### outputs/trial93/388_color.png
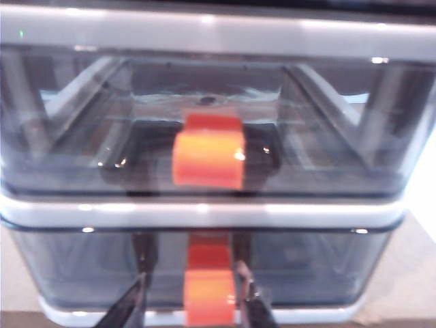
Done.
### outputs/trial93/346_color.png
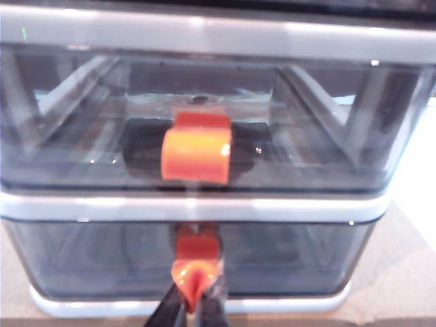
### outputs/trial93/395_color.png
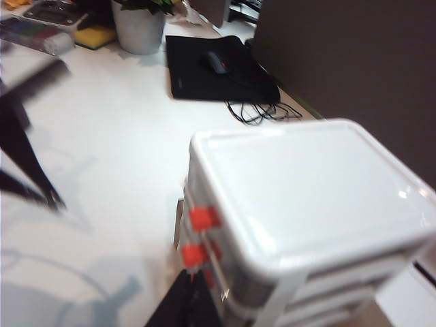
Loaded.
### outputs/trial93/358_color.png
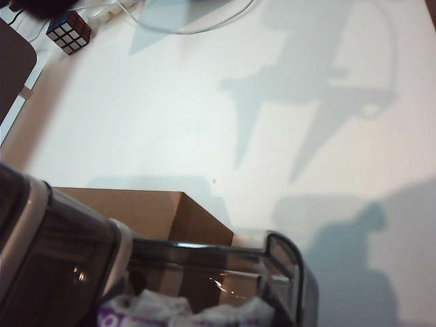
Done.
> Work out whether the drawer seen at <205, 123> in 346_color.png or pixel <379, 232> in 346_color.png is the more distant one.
pixel <379, 232> in 346_color.png
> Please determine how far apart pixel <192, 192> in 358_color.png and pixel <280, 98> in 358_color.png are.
0.144 m
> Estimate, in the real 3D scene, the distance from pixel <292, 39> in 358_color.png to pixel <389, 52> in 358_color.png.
0.120 m
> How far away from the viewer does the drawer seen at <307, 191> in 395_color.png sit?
0.215 m
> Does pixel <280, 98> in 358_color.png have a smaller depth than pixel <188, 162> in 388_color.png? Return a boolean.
false
